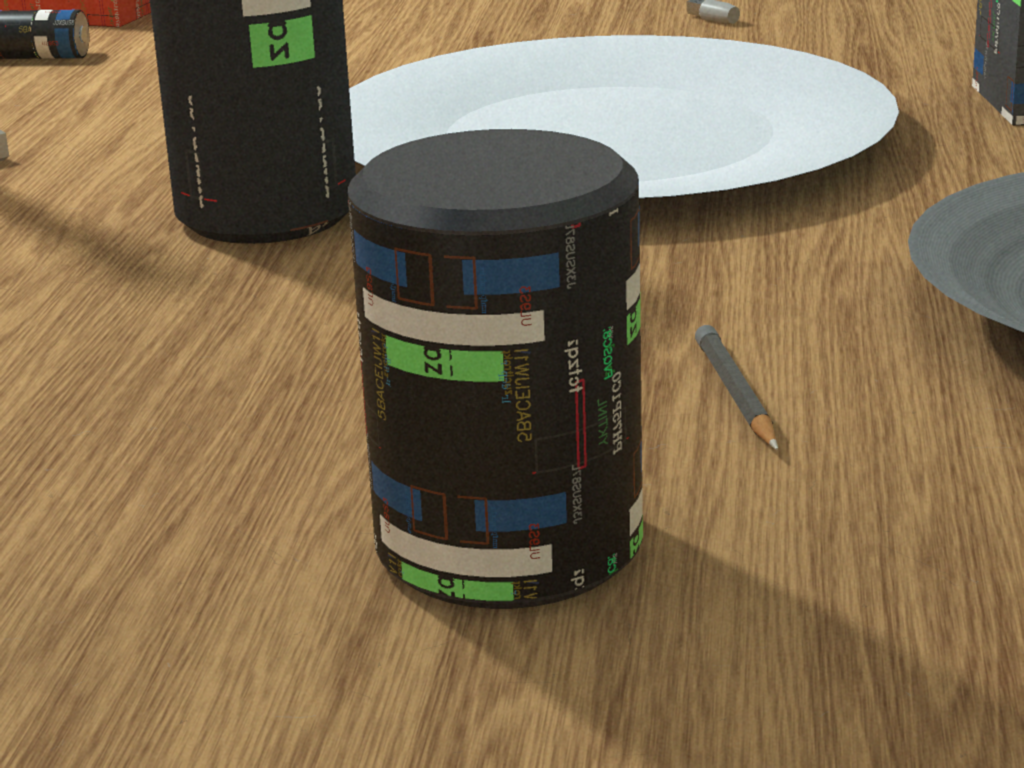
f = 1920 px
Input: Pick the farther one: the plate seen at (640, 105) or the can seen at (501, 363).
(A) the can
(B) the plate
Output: (B) the plate
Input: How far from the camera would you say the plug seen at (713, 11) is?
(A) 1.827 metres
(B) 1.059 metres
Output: (B) 1.059 metres
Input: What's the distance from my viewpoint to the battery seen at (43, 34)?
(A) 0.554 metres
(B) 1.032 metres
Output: (B) 1.032 metres
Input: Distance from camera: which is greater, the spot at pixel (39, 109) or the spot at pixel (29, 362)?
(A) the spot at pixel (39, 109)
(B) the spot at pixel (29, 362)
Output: (A) the spot at pixel (39, 109)
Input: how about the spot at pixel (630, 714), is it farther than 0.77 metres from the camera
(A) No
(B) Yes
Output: (A) No
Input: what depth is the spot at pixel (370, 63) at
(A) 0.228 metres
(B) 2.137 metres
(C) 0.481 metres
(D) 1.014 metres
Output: (D) 1.014 metres
